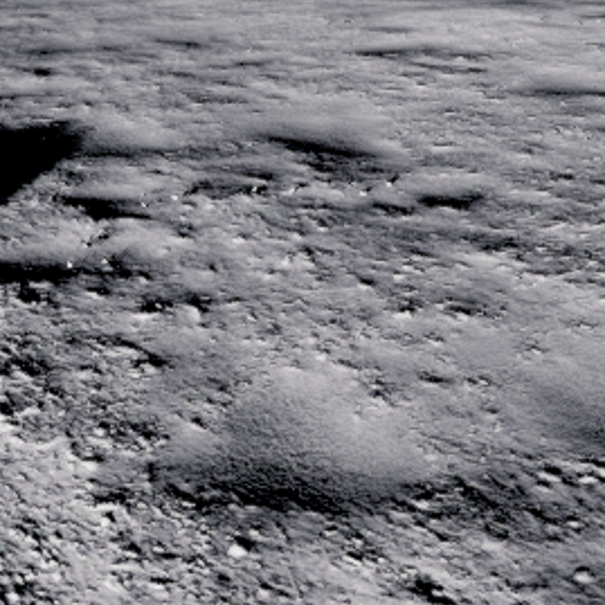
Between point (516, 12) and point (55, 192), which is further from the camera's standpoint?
point (516, 12)

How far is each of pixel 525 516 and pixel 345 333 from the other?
1.33m

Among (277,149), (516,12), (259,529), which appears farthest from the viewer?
(516,12)

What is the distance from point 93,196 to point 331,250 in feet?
5.95

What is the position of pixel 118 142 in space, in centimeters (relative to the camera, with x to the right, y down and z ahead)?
(-157, -129, 624)

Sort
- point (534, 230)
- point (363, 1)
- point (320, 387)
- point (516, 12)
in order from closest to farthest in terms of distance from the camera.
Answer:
point (320, 387) → point (534, 230) → point (516, 12) → point (363, 1)

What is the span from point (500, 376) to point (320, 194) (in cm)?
228

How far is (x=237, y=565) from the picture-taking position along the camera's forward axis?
2322 mm

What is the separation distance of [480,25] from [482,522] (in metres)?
8.26

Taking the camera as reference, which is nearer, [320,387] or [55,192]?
[320,387]

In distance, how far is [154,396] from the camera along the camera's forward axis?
313cm

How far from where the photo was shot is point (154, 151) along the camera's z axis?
6.05m

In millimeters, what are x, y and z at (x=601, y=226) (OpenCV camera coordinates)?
(1719, -379, 4950)

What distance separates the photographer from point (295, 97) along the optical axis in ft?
24.4

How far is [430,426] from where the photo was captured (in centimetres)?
310

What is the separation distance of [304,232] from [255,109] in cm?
272

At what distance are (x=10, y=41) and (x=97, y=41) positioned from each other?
1.26m

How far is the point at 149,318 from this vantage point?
12.3 ft

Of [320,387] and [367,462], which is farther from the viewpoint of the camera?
[320,387]

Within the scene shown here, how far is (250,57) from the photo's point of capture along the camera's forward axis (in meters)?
8.85

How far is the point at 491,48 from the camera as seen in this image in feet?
29.2

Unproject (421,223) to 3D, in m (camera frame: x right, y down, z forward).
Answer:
(0.69, -0.43, 4.93)

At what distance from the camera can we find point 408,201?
525 cm
